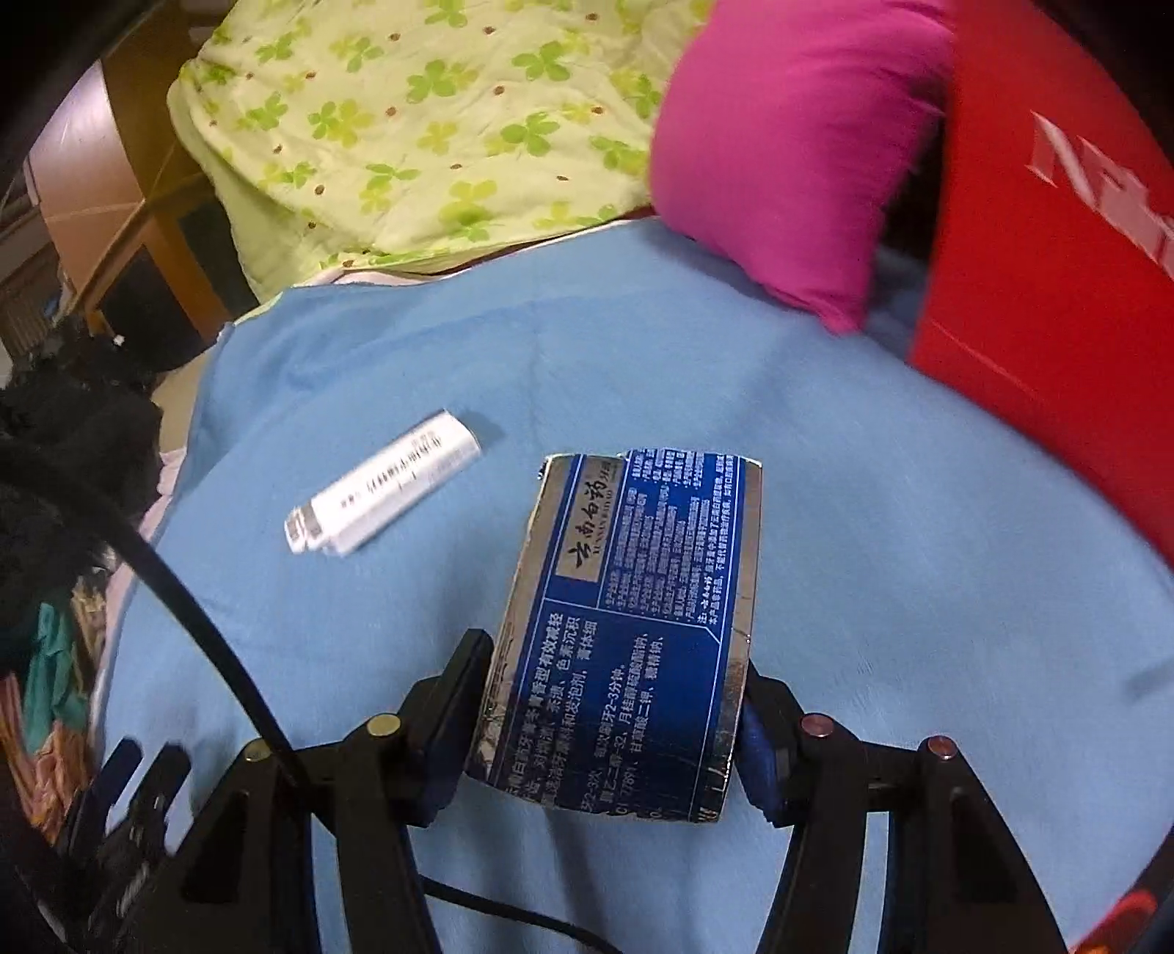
- How far from the camera would you say the blue toothpaste box is?
- about 9.3 cm
- To pick up the blue toothpaste box, how wide is it across?
- about 5.5 cm
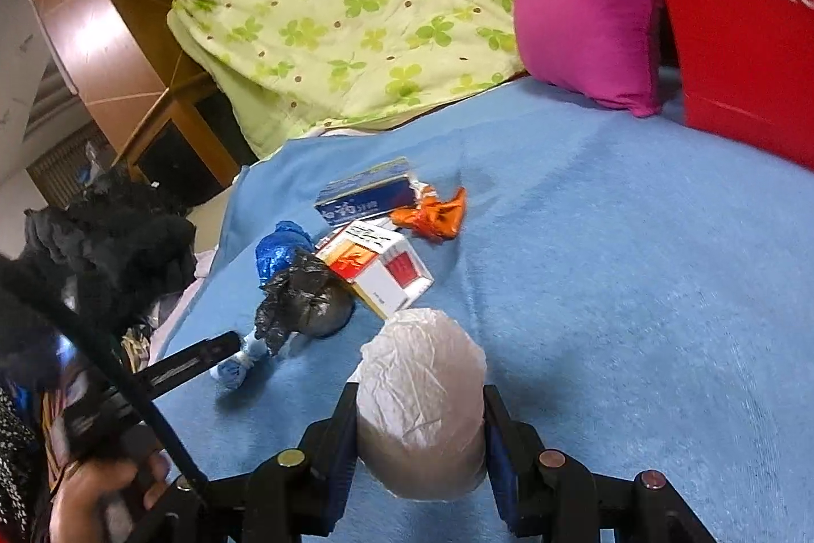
- How far from the camera would you say the crumpled white wad is?
- about 9.4 cm
- To pick up the crumpled white wad, how wide is it across?
- about 3.8 cm
